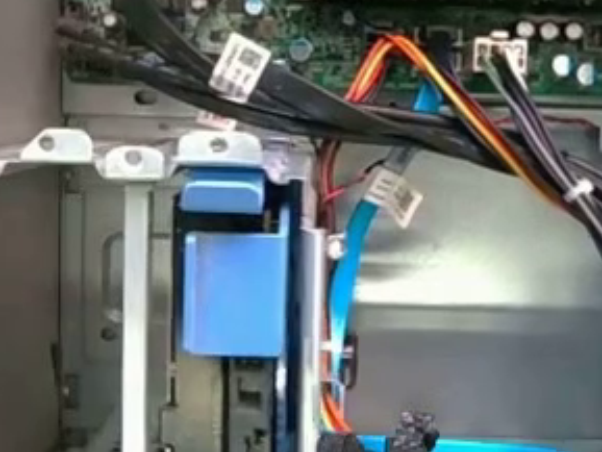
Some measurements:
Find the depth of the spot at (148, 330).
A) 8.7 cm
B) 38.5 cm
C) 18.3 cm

C

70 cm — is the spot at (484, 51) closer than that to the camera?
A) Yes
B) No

A

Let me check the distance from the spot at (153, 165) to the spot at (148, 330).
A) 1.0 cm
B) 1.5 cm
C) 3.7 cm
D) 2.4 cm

C

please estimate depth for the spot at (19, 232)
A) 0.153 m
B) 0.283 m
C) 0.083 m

B

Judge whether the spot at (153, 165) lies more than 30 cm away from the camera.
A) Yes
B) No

B

